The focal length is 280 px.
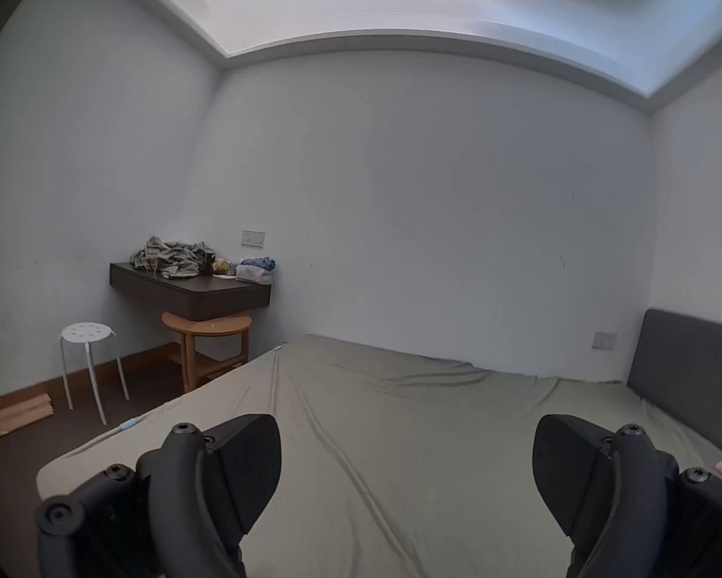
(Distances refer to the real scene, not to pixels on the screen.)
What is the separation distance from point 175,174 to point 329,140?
1255mm

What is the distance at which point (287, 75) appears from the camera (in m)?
1.567

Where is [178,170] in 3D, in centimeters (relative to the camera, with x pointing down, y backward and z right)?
(-88.9, -173.8, -143.6)

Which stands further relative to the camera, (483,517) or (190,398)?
(190,398)

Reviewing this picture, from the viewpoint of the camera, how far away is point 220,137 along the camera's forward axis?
5.668 ft

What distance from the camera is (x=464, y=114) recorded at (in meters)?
1.291

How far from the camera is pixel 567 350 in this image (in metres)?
1.214

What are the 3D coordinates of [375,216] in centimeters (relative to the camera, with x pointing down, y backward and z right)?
(-39.2, -146.6, 7.4)

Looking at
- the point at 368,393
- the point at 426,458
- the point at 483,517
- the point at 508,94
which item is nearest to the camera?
the point at 483,517

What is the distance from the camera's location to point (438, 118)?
4.372 feet

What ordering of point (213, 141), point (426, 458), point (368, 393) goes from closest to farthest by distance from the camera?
point (426, 458) → point (368, 393) → point (213, 141)

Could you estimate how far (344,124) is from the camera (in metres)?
1.482

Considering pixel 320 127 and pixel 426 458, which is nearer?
pixel 426 458

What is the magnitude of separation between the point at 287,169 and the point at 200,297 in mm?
930

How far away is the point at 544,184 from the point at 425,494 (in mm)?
1507

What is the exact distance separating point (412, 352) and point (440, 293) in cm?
35.7

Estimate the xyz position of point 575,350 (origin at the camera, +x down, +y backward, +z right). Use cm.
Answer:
(35.1, -120.1, 117.6)

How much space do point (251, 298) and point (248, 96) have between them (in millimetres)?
1492

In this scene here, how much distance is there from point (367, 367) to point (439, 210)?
0.872m

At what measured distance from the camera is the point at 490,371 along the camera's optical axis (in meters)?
1.298

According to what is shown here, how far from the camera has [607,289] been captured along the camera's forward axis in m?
1.125

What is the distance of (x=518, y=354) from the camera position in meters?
1.299
